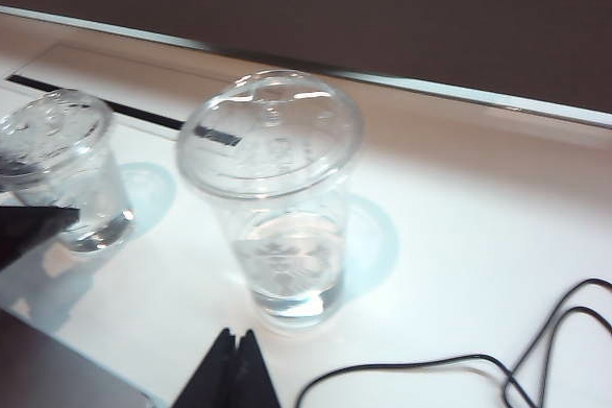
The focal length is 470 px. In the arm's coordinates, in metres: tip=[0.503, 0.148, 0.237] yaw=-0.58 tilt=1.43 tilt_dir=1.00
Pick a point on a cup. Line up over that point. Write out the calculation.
Cup: pixel (268, 148)
Where the gripper would land: below the picture
Offset right in the picture ≈ -0.006 m
Offset up in the picture ≈ 0.132 m
Picture right, in the arm's axes = (cos(yaw), sin(yaw)) = (cos(-0.58), sin(-0.58)) = (0.836, -0.548)
Picture up, in the arm's axes = (-sin(yaw), cos(yaw)) = (0.548, 0.836)
Move = offset right × picture right + offset up × picture up = -0.006 × (0.836, -0.548) + 0.132 × (0.548, 0.836) = (0.067, 0.114) m
Target = tip + move = (0.503, 0.148) + (0.067, 0.114) = (0.570, 0.262) m
Distance to move = √(0.067² + 0.114²) = 0.132 m
Lined up already (within 0.02 m)? 0.132 ≥ 0.02, so no
